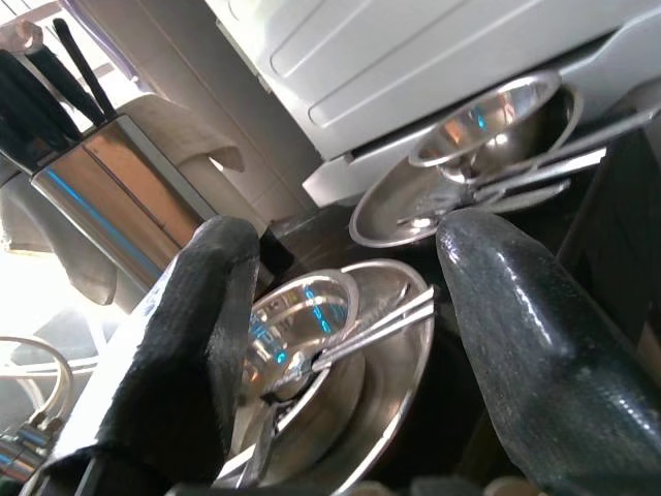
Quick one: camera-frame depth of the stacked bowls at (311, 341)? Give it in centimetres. 25.2
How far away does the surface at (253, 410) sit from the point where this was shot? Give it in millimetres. 246
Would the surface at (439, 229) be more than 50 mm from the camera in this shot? Yes
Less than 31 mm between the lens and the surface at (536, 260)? No
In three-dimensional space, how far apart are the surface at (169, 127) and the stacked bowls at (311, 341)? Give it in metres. 0.371
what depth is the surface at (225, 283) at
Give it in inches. 2.7
